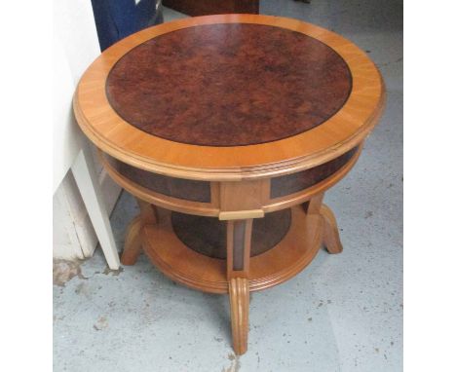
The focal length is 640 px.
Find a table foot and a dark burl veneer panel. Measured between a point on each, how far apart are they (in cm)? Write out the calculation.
Table foot: at (239, 314), depth ≈ 148.0 cm
Dark burl veneer panel: at (229, 84), depth ≈ 138.3 cm
Gap in the image plane ≈ 51.3 cm
Depth gap = 148.0 - 138.3 = 9.7 cm
Distance = √(gap in the image plane² + depth gap²) = √(51.3² + 9.7²) = 52.2 cm
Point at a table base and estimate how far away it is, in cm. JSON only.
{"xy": [216, 271], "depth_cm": 152.4}
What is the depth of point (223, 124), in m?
1.276
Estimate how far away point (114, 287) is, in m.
1.699
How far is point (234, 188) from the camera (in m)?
1.225
